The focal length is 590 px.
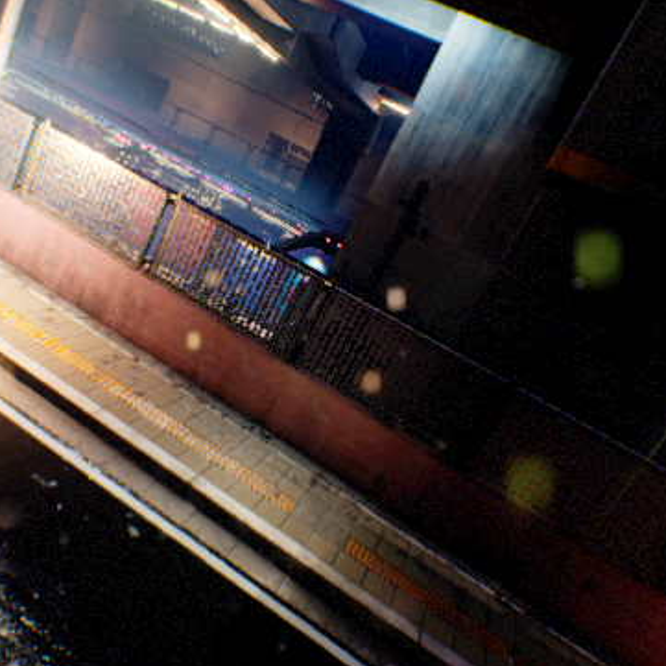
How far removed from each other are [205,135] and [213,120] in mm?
1500

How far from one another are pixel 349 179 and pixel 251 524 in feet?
120

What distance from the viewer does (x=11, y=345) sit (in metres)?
6.90

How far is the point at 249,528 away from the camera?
20.1ft

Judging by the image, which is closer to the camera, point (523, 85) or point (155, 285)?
point (155, 285)

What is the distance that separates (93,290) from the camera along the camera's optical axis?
8523mm

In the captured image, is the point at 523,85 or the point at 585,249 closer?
the point at 585,249

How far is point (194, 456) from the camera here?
22.1 feet

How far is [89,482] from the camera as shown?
5.79 m

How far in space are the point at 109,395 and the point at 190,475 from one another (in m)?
1.53

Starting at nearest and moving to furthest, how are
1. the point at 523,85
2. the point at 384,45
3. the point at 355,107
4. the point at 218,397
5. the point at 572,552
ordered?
the point at 572,552 < the point at 218,397 < the point at 523,85 < the point at 384,45 < the point at 355,107

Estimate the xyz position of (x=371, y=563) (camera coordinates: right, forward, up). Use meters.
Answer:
(0.40, 6.60, -2.53)

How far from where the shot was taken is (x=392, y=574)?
6589mm

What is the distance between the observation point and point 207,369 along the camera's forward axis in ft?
26.9

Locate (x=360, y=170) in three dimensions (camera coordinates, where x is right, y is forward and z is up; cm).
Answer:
(222, 5109, 1402)

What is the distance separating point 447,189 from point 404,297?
30.1 ft

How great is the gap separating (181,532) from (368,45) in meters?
27.9

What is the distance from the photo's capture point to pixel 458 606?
22.0ft

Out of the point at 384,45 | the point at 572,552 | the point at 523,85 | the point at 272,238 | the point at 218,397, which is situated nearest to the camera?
the point at 572,552

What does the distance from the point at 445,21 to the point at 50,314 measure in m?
14.5

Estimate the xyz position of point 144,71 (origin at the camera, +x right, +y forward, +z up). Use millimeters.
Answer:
(-18800, 56753, 26043)

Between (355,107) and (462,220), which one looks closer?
(462,220)

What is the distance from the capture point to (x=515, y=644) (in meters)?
6.60
